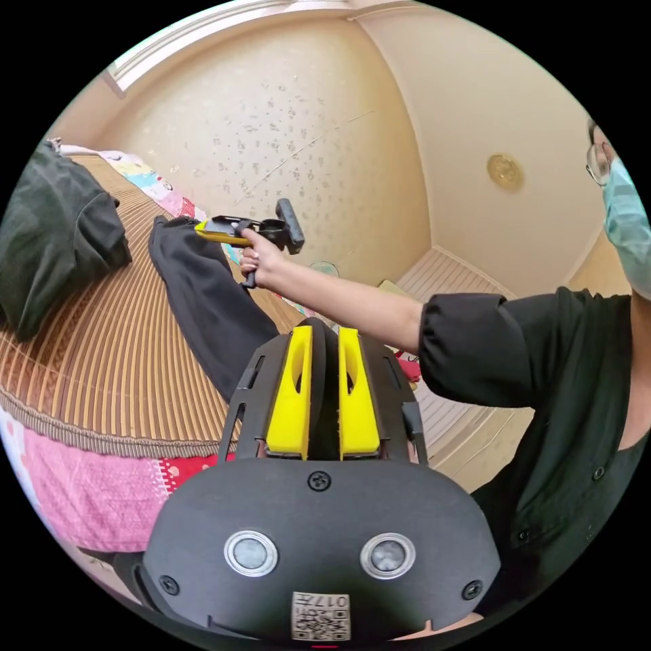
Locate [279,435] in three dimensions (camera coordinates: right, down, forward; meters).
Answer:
(-0.019, 0.038, 0.064)

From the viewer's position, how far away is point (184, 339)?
1.015 feet

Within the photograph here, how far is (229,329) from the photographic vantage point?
0.423 meters

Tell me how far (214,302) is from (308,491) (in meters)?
0.511

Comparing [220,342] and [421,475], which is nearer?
[421,475]

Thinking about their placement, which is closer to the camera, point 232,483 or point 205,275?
point 232,483

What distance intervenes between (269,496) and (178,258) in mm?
632

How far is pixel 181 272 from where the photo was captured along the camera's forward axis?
40.2 centimetres

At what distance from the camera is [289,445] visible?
6.1 centimetres

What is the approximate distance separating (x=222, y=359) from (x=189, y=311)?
5.54 inches

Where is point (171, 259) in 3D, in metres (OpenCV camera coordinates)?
(-0.450, -0.209, 0.409)

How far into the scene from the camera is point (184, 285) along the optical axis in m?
0.385

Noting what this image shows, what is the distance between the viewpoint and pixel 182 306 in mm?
351

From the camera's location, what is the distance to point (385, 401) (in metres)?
0.077

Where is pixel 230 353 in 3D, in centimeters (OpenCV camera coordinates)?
(-20.9, 4.3, 36.8)

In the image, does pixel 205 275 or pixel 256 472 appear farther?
pixel 205 275

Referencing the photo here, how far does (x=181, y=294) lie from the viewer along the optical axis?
1.198 ft

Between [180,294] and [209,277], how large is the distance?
0.123 meters

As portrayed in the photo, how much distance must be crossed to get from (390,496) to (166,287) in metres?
0.559

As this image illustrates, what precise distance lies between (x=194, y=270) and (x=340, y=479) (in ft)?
1.954

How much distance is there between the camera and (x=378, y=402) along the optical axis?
7.7cm
